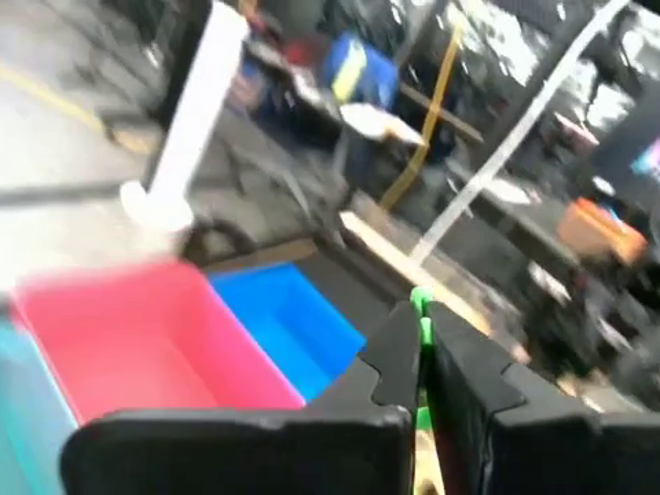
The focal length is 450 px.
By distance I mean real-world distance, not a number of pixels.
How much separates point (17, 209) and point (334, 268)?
147.7 centimetres

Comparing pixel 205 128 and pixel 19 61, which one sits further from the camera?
pixel 19 61

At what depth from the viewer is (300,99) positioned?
191.1 cm

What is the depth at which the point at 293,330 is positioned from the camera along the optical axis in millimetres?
454

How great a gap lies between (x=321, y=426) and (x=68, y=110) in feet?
9.204

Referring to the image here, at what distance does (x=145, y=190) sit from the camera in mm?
2008

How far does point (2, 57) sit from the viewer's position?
99.86 inches

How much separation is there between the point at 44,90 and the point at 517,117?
2.517 m

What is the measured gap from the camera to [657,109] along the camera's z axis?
767 millimetres

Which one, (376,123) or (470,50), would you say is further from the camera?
(470,50)

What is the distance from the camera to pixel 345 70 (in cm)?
227.2

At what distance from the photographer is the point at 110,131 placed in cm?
244.2

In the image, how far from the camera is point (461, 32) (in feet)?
9.648

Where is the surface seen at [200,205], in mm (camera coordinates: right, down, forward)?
(-644, -210, 2305)

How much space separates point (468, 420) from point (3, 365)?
291 millimetres

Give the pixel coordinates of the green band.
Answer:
[424,329]

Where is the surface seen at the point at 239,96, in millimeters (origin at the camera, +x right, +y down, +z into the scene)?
(-704, -1196, 3622)
